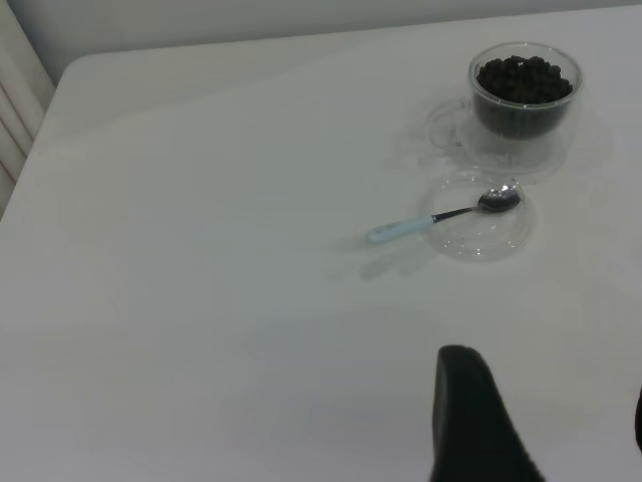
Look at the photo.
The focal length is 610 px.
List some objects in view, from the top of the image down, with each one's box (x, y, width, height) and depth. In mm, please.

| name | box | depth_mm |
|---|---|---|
| white curtain | [0, 0, 54, 216] | 619 |
| clear glass cup | [468, 42, 116, 98] | 476 |
| clear glass saucer | [420, 171, 114, 90] | 484 |
| spoon with blue handle | [365, 185, 156, 60] | 498 |

